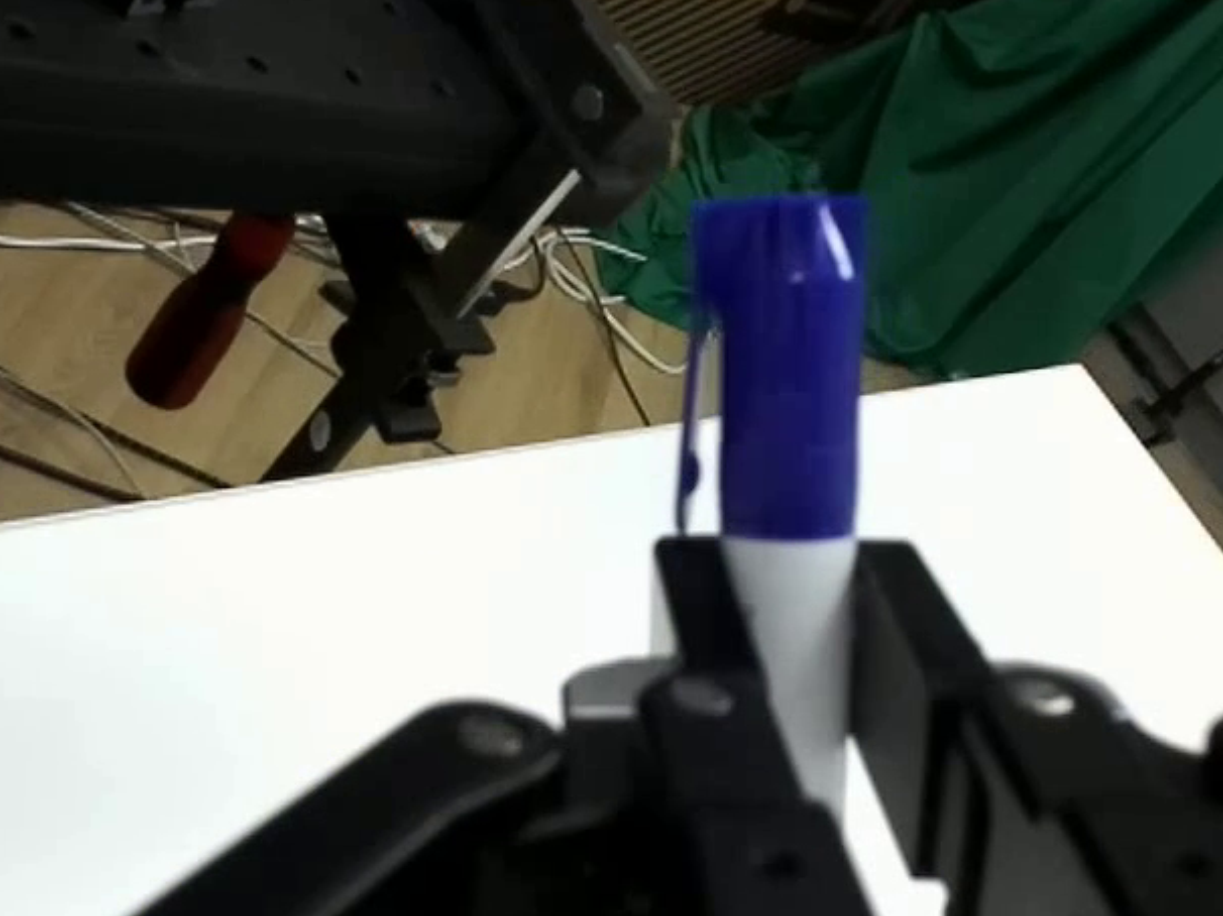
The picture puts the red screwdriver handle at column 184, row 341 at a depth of 52.3 centimeters.
